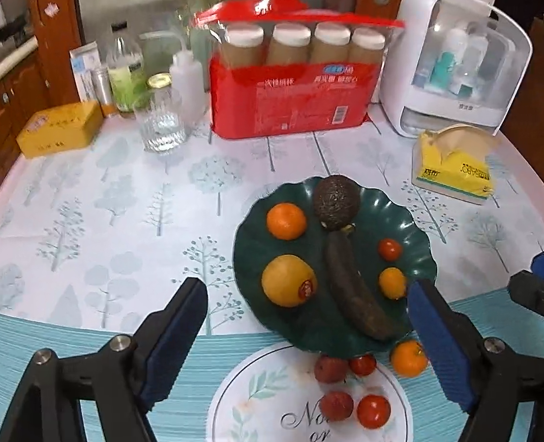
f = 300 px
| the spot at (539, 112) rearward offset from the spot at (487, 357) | 1265 millimeters. |
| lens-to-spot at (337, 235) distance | 345 millimeters. |
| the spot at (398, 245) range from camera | 345 millimeters. |
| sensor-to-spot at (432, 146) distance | 428 millimeters. |
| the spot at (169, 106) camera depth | 450 millimeters. |
